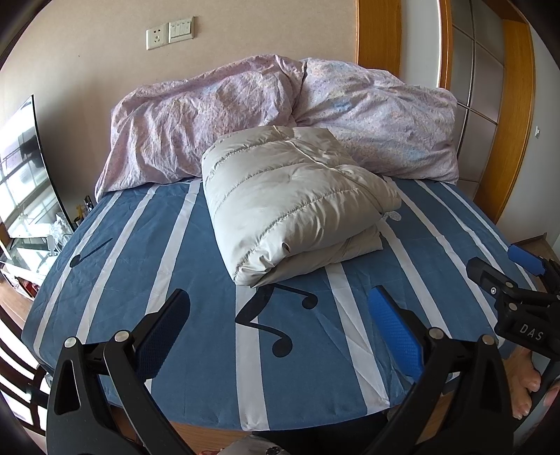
How far is the spot at (413,161) from me, looking through this camera? Measure in inches. Leave out the unit.

20.5

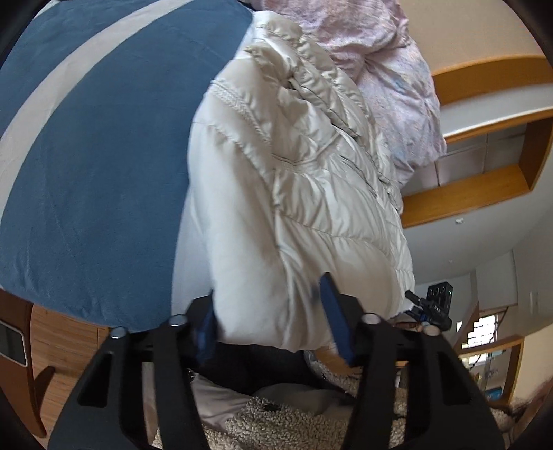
How far is the spot at (155,249) from me, looking through this camera? Measure in inches. Leave out the unit.

3.8

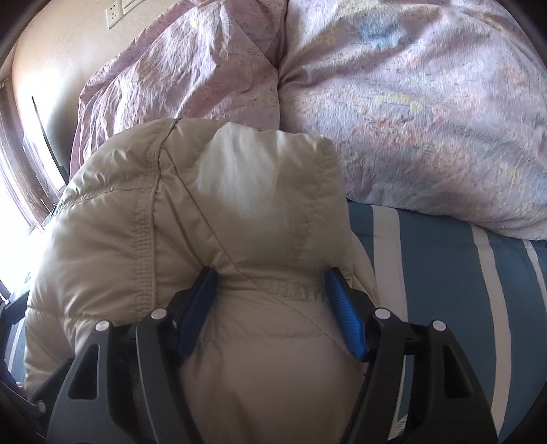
How far is the spot at (104,293) from me, looking through this camera? Measure in inches. Leave out the unit.

3.1

